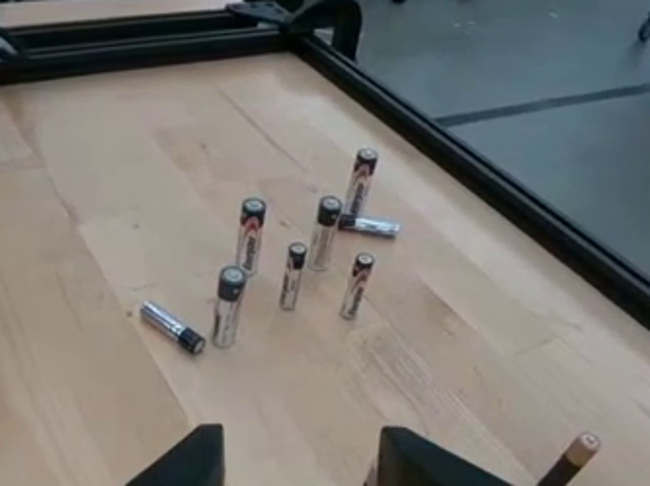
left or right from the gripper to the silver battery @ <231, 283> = left
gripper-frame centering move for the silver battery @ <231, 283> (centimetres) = left by 2, down by 3
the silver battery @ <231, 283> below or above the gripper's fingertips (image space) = above
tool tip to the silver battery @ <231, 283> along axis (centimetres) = 21
